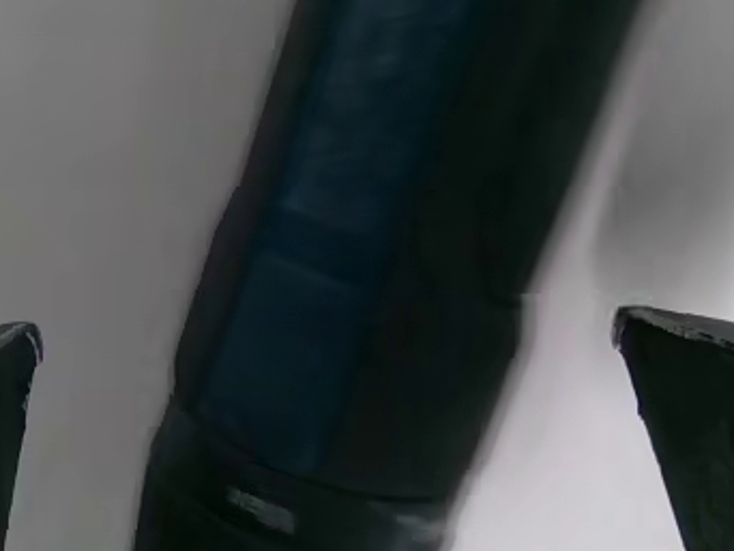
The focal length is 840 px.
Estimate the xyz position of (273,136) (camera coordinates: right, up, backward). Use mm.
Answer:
(-10, 15, -90)

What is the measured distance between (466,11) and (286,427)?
0.148 feet

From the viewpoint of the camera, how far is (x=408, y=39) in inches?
3.21

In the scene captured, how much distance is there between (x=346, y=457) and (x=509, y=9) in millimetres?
47

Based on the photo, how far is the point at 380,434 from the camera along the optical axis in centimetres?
8.9

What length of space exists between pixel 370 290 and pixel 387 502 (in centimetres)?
2.3

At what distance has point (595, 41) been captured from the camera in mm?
87

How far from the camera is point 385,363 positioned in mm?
87

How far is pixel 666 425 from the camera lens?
3.80 inches

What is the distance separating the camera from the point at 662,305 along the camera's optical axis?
0.395 ft

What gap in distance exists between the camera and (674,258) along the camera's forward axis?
0.395 feet

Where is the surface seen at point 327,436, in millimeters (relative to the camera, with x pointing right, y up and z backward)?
(-4, -17, -88)

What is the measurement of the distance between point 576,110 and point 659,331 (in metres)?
0.028

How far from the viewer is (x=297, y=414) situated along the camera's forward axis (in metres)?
0.089

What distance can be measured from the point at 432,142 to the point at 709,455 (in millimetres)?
41

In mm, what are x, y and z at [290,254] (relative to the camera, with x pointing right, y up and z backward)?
(-8, 2, -87)

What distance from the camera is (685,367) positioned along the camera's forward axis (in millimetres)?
92
